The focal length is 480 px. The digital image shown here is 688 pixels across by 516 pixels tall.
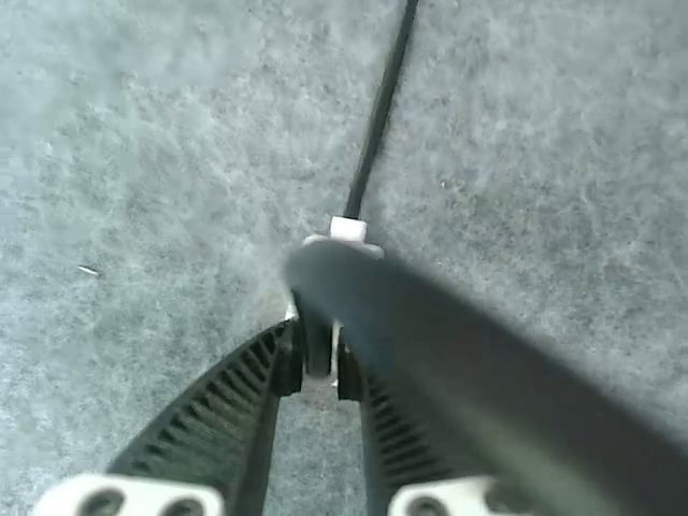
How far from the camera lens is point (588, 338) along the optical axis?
0.542 ft

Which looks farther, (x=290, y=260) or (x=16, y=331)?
(x=16, y=331)

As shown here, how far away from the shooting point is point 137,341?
199 millimetres

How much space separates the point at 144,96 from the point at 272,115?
51mm

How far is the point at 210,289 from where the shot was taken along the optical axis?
0.189m

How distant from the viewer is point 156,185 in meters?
0.188

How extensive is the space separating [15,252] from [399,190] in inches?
6.45

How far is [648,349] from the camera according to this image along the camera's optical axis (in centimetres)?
16.2

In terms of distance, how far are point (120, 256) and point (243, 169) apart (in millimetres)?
63

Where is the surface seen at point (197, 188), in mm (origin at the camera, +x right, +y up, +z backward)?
(-60, 27, -185)

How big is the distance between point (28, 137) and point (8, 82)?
0.024m

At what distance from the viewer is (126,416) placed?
8.04 inches

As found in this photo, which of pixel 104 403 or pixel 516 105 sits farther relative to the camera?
pixel 104 403

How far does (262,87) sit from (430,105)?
0.200ft

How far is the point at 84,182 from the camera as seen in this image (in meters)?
0.195

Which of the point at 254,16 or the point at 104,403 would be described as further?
the point at 104,403

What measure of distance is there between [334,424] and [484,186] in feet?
0.342

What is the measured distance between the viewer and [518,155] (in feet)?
0.533

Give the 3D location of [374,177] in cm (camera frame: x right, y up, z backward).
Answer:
(0.7, 2.9, -17.2)

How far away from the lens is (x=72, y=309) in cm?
20.3

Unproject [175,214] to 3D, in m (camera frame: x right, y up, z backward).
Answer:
(-0.069, 0.017, -0.188)
